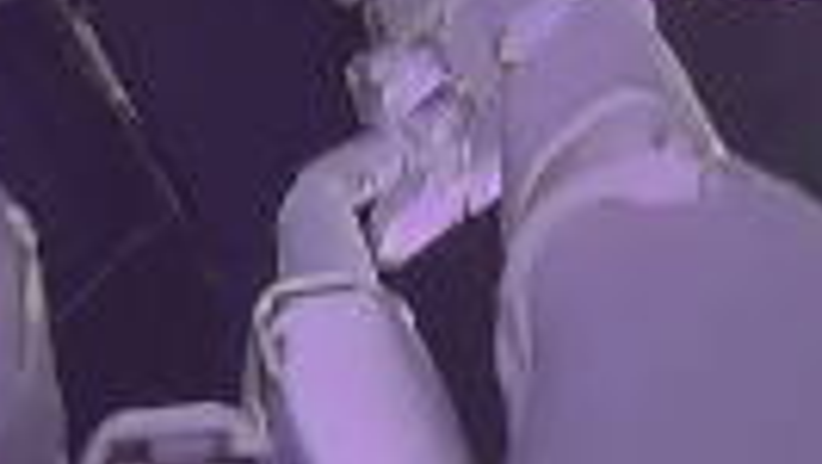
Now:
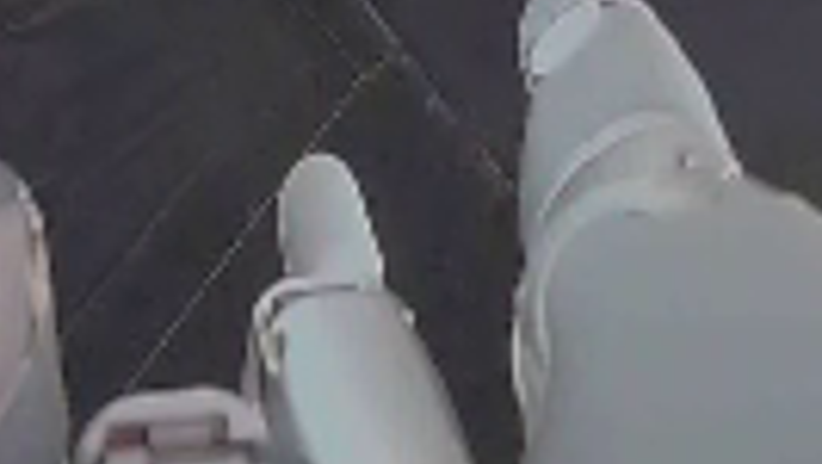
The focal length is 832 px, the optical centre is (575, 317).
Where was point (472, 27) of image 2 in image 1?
[250, 199]
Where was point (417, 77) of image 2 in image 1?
[189, 240]
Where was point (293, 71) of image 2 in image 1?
[63, 221]
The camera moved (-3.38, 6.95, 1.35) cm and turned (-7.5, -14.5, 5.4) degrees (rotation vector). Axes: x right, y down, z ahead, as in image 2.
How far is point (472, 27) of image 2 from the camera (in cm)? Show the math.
Match in image 1: (250, 199)
Lens distortion: too large to triangulate
Depth by eye: about 102.7 cm
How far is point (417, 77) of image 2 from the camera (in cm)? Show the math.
Match in image 1: (189, 240)
Lens distortion: too large to triangulate
Depth by eye: about 103.0 cm
